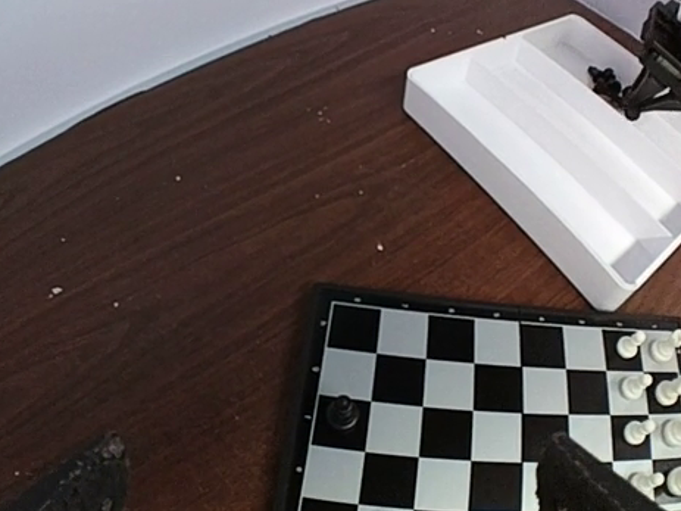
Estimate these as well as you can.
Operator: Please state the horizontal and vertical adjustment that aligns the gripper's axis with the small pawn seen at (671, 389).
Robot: right by 22.7 centimetres, then down by 13.0 centimetres
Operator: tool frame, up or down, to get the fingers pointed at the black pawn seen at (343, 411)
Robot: down
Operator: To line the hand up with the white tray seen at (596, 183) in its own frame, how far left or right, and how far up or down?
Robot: right by 22.8 centimetres, then down by 5.1 centimetres
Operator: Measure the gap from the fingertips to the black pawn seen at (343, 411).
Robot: 17.5 centimetres
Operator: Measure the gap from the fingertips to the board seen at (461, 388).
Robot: 21.6 centimetres
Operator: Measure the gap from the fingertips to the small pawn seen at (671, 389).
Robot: 29.2 centimetres
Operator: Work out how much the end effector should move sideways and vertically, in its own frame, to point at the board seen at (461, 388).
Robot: right by 7.9 centimetres, then down by 13.0 centimetres
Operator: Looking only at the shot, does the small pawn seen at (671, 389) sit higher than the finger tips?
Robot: yes
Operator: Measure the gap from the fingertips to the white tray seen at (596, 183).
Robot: 38.3 centimetres
